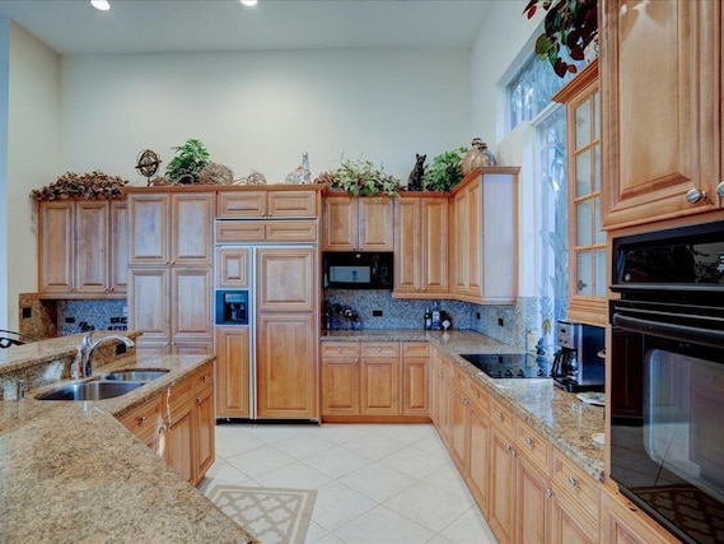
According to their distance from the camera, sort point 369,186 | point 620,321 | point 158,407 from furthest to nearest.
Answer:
point 369,186 > point 158,407 > point 620,321

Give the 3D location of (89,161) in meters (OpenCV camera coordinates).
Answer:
(-3.28, -1.33, 4.63)

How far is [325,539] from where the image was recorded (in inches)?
87.2

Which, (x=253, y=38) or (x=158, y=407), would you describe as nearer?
(x=158, y=407)

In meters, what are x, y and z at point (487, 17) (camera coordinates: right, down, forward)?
(1.27, -2.57, 3.91)

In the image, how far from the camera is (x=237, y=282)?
3.88 metres

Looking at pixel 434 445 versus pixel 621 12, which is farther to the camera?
pixel 434 445

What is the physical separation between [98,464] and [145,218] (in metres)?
3.38

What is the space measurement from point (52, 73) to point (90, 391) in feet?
14.2

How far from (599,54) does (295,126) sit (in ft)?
12.7

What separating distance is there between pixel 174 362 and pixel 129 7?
11.7 feet

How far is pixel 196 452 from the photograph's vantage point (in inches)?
101

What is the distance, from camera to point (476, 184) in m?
3.38

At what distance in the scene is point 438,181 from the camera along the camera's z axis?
13.7 feet

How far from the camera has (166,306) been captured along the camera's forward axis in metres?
3.94

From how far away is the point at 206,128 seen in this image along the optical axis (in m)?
4.61

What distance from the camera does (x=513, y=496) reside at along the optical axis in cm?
188

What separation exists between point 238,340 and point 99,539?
10.3 feet

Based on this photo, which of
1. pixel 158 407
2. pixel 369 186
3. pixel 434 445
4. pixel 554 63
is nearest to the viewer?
pixel 554 63

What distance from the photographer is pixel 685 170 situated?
872 mm

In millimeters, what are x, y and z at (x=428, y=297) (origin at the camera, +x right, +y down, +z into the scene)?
(713, 274, 4174)

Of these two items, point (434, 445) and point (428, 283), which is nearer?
point (434, 445)

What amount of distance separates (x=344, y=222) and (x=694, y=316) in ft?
11.6
